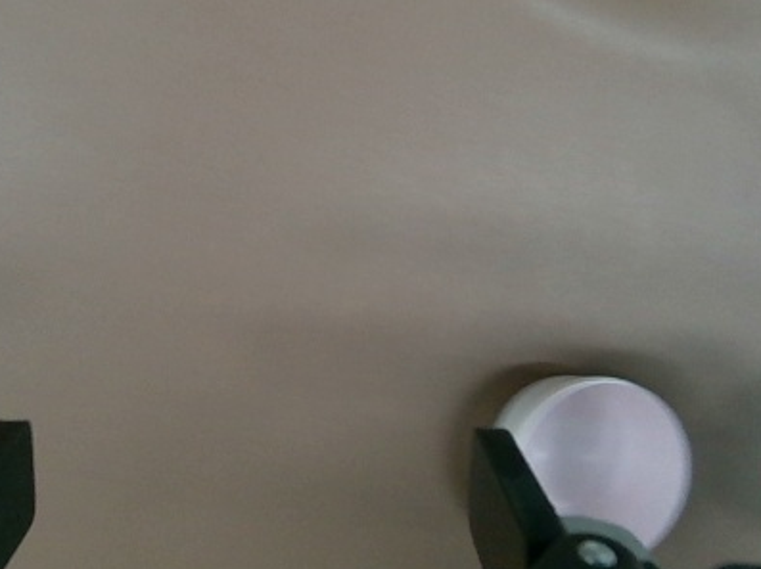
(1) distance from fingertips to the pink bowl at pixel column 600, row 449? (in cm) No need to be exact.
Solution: 40 cm
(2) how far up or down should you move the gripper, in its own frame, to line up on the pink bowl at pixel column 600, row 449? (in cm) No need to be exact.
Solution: 14 cm down
